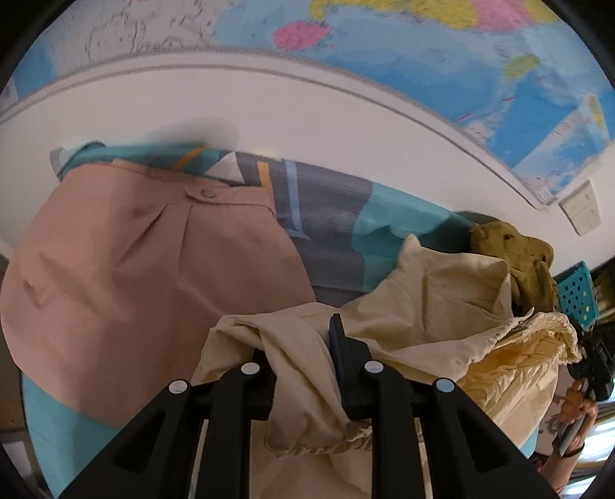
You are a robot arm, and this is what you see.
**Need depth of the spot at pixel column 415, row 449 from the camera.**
roughly 4.1 centimeters

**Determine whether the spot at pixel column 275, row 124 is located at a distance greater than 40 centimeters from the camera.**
no

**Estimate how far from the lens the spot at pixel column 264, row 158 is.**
roughly 22.6 centimeters

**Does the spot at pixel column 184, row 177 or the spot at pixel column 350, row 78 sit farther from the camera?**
the spot at pixel column 184, row 177

